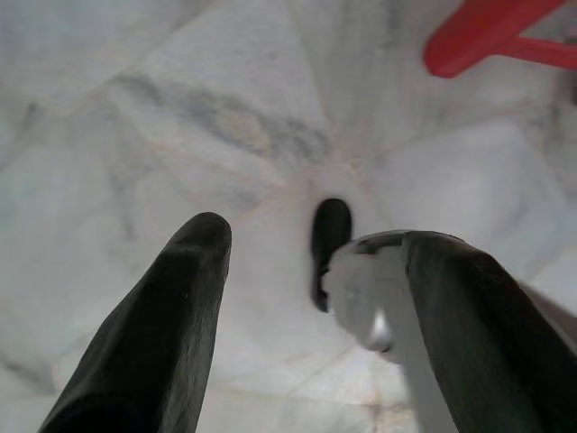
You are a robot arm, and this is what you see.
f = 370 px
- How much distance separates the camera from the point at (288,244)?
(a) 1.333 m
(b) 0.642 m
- b
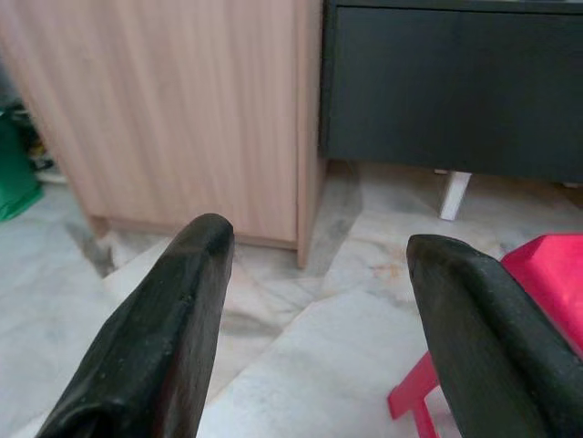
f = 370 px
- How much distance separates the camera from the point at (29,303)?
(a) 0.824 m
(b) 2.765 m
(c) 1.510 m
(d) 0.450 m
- a
